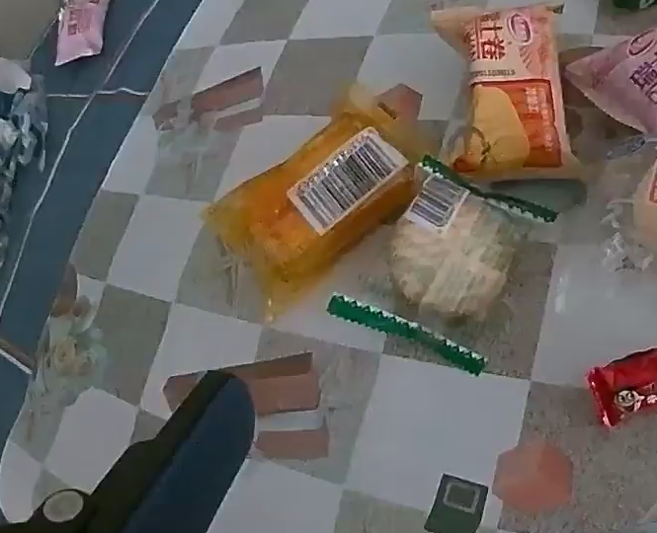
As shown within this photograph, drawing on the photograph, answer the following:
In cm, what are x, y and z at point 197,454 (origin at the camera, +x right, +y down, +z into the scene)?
(-2.3, 3.0, 9.5)

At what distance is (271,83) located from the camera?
0.373 m

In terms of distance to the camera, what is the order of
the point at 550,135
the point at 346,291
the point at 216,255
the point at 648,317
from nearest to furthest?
the point at 648,317 → the point at 550,135 → the point at 346,291 → the point at 216,255

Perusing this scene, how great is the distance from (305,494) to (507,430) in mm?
92

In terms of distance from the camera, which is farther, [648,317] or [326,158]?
[326,158]

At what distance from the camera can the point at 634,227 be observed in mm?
197

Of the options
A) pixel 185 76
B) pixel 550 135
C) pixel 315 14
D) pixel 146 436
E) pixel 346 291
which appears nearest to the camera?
pixel 550 135

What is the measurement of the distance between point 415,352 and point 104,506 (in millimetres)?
191

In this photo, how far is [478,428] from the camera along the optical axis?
23.1 cm

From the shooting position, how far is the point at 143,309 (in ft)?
1.132

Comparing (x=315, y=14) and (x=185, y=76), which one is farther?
(x=185, y=76)

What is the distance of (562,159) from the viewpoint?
0.778 ft

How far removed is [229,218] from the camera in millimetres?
279

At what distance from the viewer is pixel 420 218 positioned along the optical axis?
241 mm

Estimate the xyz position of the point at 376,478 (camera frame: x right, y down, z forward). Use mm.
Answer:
(16, 88, 242)

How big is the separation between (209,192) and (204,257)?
4.2cm

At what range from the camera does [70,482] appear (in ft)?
1.057

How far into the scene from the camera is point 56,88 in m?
0.520

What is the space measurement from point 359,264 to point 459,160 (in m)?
0.069

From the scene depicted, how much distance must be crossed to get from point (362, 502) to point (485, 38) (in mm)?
209

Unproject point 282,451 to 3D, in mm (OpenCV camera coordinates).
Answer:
(-24, 83, 268)

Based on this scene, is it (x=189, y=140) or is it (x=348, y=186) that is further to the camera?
(x=189, y=140)

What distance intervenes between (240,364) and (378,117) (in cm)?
13.7
